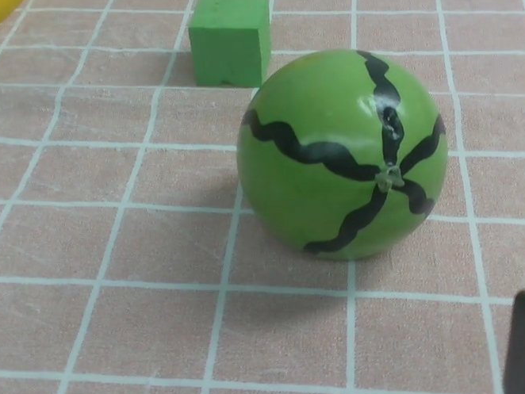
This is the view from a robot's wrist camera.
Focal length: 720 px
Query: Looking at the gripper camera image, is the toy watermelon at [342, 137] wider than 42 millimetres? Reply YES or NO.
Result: YES
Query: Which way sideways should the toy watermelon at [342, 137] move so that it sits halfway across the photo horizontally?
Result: left
